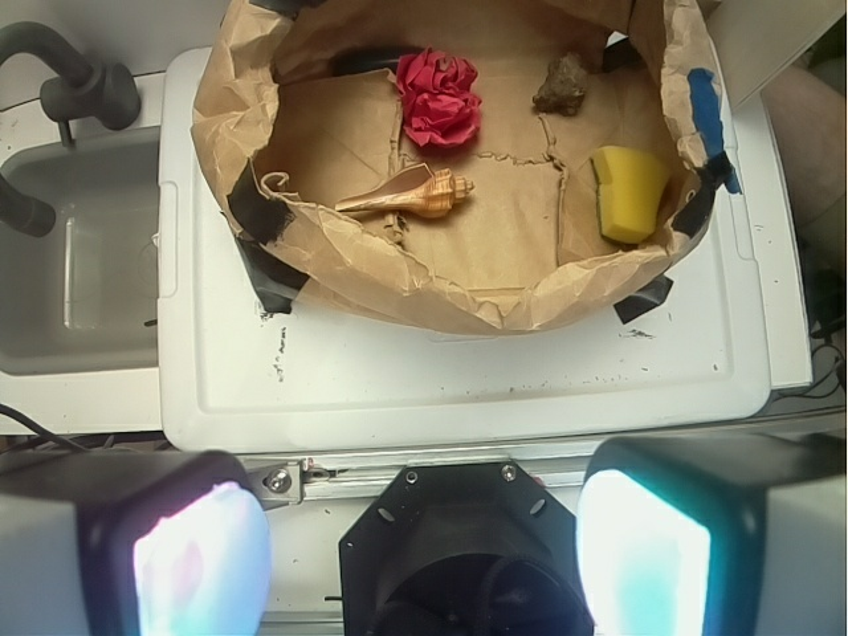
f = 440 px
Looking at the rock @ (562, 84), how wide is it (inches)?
About 1.1in, judging by the image.

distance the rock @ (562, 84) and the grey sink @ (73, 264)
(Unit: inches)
It comes to 15.7in.

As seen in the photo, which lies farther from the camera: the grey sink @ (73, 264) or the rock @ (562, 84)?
the grey sink

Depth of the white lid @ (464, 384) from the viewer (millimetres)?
The camera is 278mm from the white lid @ (464, 384).

